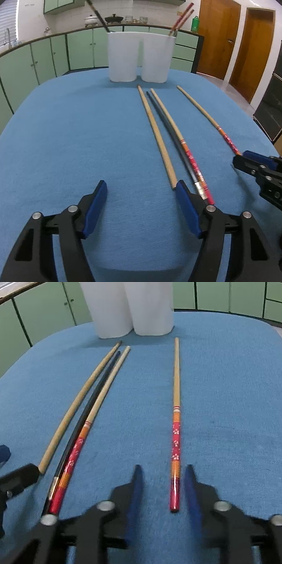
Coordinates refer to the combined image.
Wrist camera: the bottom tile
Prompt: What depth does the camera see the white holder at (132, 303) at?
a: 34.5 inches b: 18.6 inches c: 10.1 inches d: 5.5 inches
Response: c

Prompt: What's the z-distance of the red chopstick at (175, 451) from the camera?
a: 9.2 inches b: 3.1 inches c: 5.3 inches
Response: c

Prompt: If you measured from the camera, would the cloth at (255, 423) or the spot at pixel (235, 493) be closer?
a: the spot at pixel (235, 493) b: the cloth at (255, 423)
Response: a

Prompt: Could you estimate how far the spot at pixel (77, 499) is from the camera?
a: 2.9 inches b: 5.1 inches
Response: b

